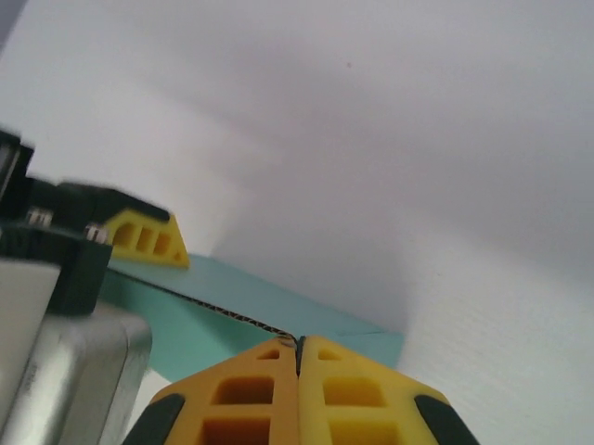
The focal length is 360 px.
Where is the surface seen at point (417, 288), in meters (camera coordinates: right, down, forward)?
(0.069, 0.039, 0.212)

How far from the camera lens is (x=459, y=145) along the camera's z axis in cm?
21.6

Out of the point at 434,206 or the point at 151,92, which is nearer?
the point at 434,206

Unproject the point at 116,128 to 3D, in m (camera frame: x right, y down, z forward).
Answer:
(-0.183, -0.094, 0.362)

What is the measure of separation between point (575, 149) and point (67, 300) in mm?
233

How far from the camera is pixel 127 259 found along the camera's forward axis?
15.5 centimetres

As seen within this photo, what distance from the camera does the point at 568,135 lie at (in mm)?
193

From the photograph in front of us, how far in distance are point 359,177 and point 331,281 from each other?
2.78 inches

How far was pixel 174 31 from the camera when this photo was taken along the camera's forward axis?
1.150 ft

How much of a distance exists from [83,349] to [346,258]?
0.577 feet

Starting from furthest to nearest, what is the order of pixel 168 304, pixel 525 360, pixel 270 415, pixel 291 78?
pixel 291 78
pixel 525 360
pixel 168 304
pixel 270 415

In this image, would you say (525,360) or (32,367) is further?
(525,360)

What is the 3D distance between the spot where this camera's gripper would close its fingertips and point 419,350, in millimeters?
136

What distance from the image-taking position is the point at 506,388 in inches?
7.24

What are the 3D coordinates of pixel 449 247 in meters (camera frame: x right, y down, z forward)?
(0.087, 0.015, 0.208)

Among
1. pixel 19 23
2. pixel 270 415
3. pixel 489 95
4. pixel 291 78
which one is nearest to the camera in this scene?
pixel 270 415

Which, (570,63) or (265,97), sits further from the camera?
(265,97)

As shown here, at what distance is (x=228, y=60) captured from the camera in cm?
31.1

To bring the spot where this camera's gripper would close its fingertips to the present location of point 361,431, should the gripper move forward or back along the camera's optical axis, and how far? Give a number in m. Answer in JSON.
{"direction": "back", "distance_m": 0.034}

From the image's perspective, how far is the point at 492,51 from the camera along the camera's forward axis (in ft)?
0.715

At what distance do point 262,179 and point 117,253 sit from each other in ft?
0.459

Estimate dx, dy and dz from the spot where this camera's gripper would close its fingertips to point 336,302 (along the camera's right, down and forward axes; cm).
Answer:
(2.3, 1.6, 13.7)

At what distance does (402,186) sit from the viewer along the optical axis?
0.227 meters

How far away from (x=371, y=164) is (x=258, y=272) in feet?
0.356

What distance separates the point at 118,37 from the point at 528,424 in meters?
0.481

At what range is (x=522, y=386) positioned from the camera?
0.181 m

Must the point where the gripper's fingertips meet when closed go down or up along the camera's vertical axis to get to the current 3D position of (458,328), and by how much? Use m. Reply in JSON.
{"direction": "down", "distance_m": 0.023}
